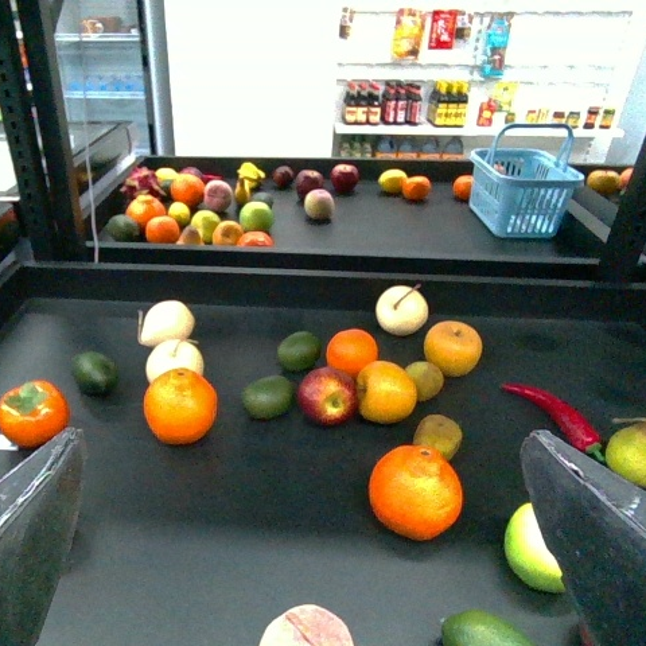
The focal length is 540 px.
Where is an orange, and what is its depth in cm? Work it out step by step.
Position in the image: (416, 491)
Edge pixels: (378, 520), (451, 465)
Apparent span = sqrt((451 - 378)^2 + (520 - 465)^2) = 91 px
Physical span: about 9.9 cm
Depth = focal length * physical span / apparent span = 540 * 9.9 / 91 = 58.7 cm
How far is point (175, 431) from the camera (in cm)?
68.0
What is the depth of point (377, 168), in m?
1.816
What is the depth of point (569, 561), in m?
0.088
